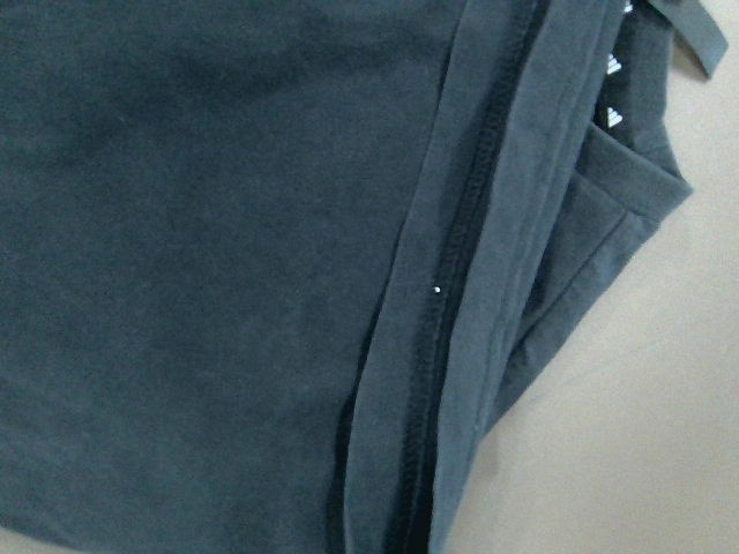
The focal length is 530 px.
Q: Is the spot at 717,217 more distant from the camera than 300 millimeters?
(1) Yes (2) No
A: (2) No
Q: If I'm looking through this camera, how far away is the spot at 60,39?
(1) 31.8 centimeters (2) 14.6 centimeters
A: (2) 14.6 centimeters
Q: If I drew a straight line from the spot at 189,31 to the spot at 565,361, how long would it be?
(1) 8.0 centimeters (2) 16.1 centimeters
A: (2) 16.1 centimeters
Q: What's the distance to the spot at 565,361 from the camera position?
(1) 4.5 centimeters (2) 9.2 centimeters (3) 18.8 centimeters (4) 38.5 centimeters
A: (3) 18.8 centimeters
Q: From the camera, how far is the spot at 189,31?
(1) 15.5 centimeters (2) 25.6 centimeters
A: (1) 15.5 centimeters
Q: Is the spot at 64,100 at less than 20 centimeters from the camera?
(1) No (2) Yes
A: (2) Yes
